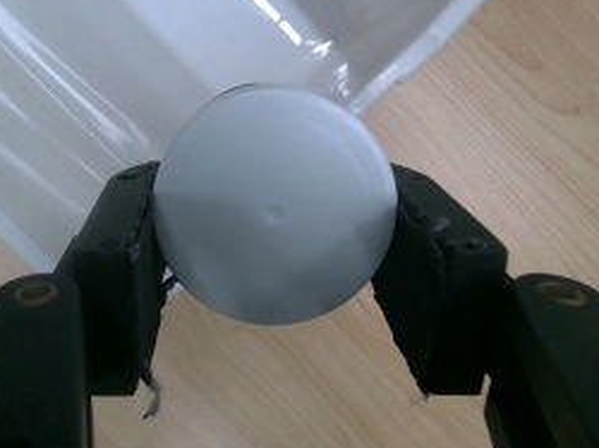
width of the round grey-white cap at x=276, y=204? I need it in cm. 4.1
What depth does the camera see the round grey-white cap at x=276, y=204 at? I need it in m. 0.088
